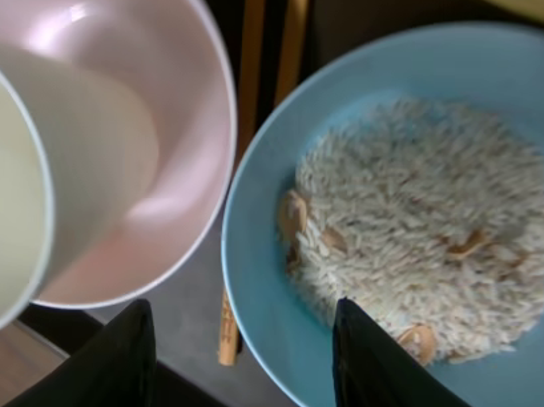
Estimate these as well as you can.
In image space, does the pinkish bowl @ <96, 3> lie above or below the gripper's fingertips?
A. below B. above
B
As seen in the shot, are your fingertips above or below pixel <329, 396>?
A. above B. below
A
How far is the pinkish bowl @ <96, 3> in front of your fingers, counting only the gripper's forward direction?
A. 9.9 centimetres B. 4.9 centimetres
A
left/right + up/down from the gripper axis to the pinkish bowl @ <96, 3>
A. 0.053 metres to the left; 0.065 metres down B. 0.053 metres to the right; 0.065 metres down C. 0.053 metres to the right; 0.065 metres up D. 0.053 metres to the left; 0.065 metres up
D
